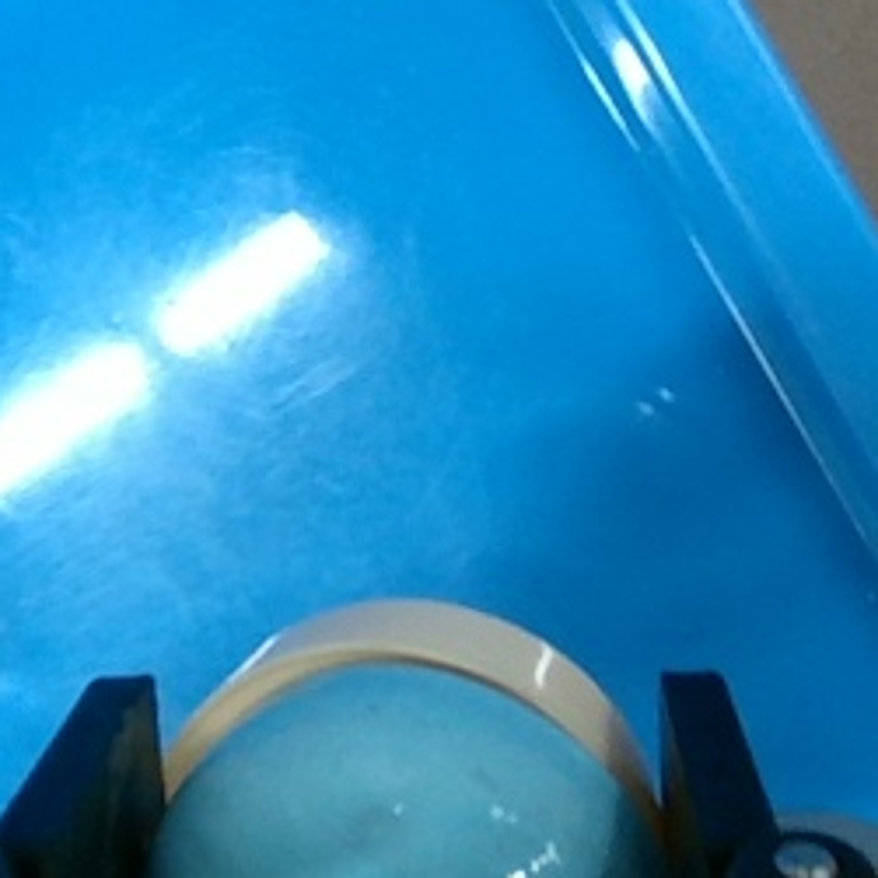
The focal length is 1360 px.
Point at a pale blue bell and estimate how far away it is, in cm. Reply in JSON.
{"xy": [383, 865], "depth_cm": 12.1}
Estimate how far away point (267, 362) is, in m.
0.21
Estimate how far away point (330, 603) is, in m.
0.21
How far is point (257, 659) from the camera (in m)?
0.15
